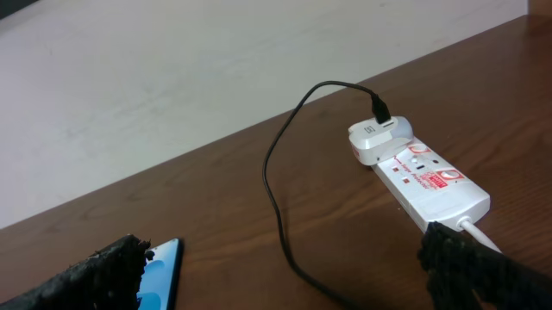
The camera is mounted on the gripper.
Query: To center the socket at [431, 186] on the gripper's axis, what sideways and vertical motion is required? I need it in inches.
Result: right by 6.0 inches and down by 2.7 inches
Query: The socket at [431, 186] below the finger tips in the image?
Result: no
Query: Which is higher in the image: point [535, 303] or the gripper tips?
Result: the gripper tips
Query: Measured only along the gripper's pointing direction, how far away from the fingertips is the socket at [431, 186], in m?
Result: about 0.160 meters
